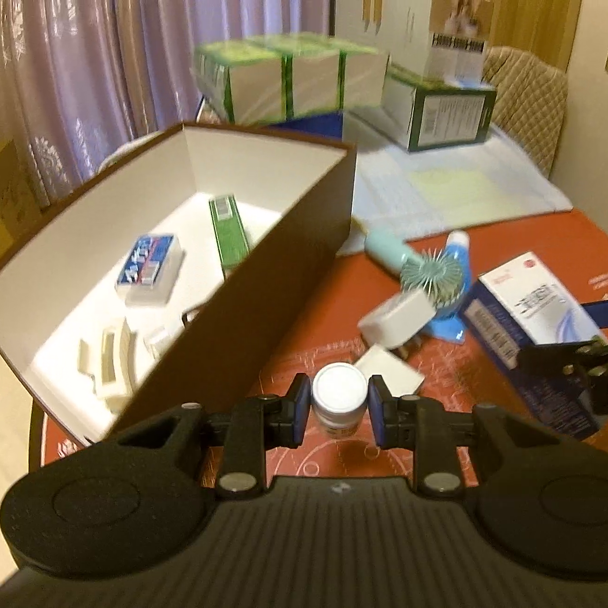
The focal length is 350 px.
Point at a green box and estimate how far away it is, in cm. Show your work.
Position in the image: (228, 232)
Edges: (215, 239), (245, 232)
Apparent span = √((245 - 215)² + (239 - 232)²) = 31 px
True span ≈ 3.0 cm
Depth = focal length · true span / apparent span = 350 · 3.0 / 31 = 33.9 cm
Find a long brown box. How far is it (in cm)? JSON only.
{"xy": [275, 290], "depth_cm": 26.4}
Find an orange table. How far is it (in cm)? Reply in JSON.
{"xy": [536, 243], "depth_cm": 42.6}
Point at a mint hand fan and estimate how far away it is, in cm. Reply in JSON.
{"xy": [423, 271], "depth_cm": 32.2}
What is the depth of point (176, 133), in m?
0.378
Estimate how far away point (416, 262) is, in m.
0.332
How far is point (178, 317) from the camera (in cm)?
32.0
